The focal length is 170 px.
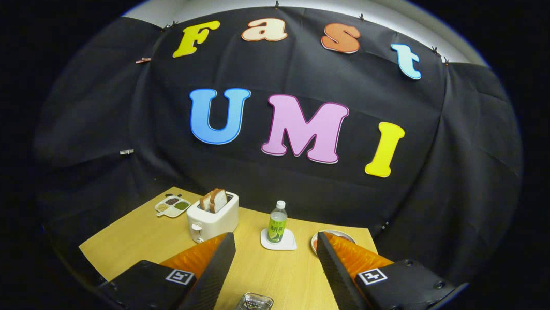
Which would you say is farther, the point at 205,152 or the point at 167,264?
the point at 205,152

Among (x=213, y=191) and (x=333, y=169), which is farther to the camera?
(x=333, y=169)

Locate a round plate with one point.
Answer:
[345,238]

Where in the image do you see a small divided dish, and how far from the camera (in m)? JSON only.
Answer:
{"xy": [172, 206], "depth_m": 0.729}

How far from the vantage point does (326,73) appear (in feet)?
2.046

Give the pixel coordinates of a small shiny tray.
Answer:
(253,306)

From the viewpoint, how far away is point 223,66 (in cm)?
68.3

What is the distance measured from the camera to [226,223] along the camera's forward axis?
559 millimetres

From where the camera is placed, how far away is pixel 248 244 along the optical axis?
1.845ft

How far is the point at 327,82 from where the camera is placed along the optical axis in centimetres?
63.4

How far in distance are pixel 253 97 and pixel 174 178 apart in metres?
0.750

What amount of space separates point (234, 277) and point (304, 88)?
84.3 centimetres

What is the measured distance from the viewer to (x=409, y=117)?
598 millimetres

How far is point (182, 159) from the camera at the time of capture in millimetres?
873

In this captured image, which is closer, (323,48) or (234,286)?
(234,286)

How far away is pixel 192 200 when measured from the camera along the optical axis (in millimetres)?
844

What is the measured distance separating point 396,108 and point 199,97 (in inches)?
36.89

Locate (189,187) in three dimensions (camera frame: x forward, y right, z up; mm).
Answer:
(940, -535, -222)

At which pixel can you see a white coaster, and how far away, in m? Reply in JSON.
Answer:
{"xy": [287, 243], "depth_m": 0.581}

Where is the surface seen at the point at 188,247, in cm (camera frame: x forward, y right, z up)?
(48.3, -33.1, -38.2)

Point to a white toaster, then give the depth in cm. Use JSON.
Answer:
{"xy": [212, 217], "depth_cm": 49.2}

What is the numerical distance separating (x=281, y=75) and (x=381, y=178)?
0.716 meters
